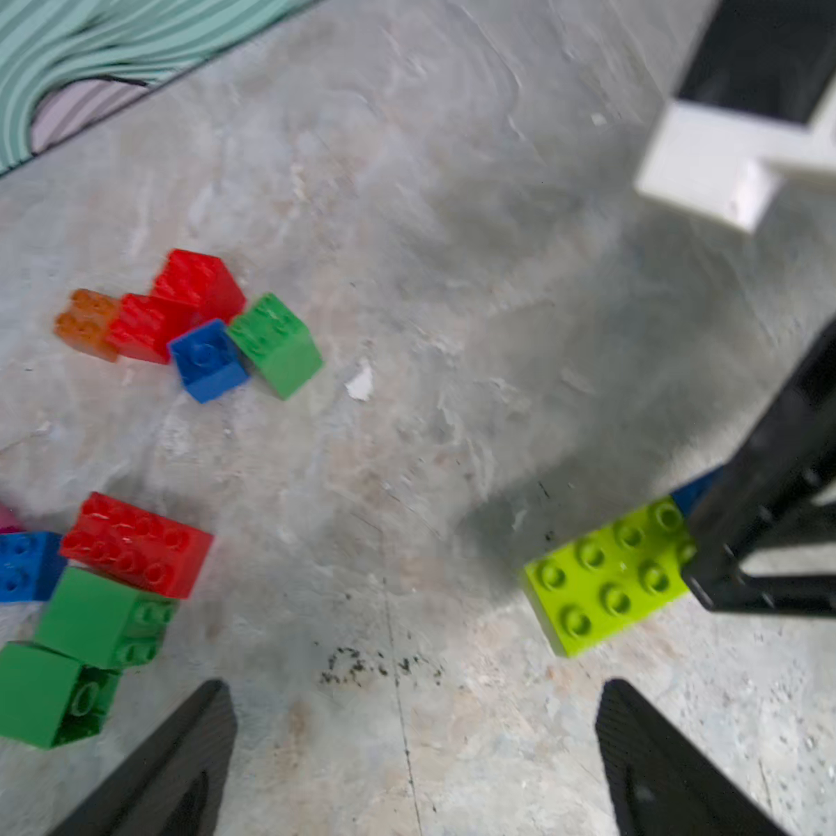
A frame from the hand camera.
the square blue brick seen at (210,367) offset left or right of the jaws: 11.4 centimetres to the left
distance from fingertips to the lime brick seen at (610,576): 10.2 centimetres
the square blue brick seen at (210,367) forward offset from the jaw tips along the gripper's pointing direction: 18.6 centimetres
